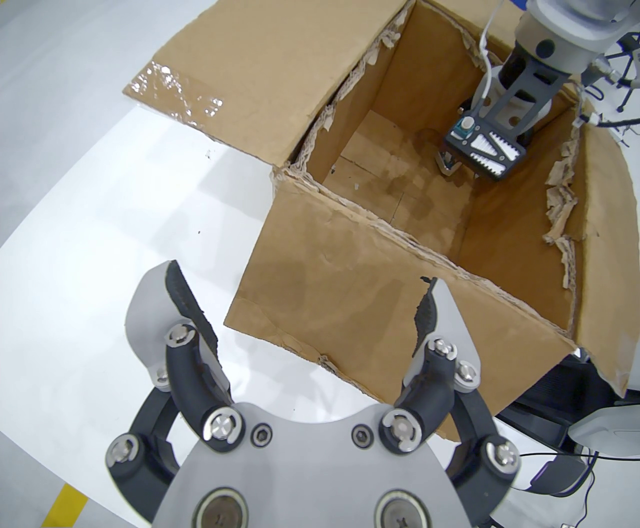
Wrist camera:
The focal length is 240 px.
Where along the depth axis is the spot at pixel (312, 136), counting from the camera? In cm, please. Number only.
16.4
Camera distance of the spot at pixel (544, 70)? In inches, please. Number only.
7.1
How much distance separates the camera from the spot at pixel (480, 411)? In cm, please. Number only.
7.4
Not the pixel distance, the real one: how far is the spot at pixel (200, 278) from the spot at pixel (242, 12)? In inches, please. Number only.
9.7
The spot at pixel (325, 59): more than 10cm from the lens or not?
Yes.
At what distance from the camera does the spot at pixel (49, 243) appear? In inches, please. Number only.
10.2
